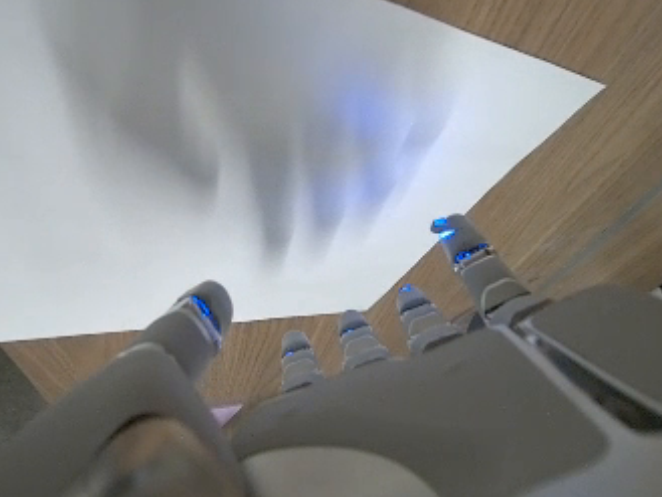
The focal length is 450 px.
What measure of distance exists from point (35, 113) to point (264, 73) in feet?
0.258

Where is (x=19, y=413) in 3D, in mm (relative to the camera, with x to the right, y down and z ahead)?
(-638, 309, 843)

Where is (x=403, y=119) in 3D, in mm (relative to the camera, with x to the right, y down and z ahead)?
(31, -53, 206)

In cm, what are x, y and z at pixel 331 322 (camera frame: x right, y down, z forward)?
(-0.2, 5.7, 37.2)

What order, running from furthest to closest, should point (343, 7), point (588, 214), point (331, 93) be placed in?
1. point (588, 214)
2. point (331, 93)
3. point (343, 7)

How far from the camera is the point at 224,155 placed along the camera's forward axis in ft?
0.601

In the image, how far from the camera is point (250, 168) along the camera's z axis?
0.638 ft

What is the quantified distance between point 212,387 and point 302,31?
33.0cm

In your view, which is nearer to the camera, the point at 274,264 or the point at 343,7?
the point at 343,7

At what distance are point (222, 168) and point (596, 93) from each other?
191 millimetres

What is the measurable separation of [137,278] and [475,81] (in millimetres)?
188

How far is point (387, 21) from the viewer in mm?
161

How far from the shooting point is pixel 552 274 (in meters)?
0.461

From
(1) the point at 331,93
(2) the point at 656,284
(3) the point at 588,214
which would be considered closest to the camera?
(1) the point at 331,93

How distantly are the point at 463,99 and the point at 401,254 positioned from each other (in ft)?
0.406

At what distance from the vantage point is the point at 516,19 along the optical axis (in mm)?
183

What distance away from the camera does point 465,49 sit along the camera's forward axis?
185 millimetres

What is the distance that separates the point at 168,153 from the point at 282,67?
0.180ft

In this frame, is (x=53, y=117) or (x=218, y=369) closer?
(x=53, y=117)

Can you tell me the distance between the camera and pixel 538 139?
0.256m

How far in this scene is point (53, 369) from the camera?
27.8cm

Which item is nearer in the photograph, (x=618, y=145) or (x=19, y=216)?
(x=19, y=216)

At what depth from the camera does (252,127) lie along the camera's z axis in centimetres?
17.7
